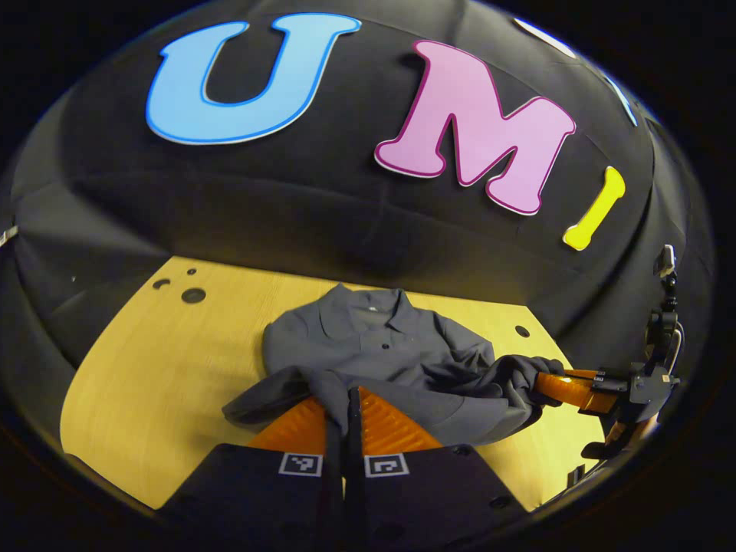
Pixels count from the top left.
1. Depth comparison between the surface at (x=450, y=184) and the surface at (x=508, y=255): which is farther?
The surface at (x=508, y=255) is deeper.
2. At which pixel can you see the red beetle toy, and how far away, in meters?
No red beetle toy in view, so I can't say.
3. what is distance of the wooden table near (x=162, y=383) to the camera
0.237 metres.
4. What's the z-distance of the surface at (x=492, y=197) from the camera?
It's about 0.401 metres away.
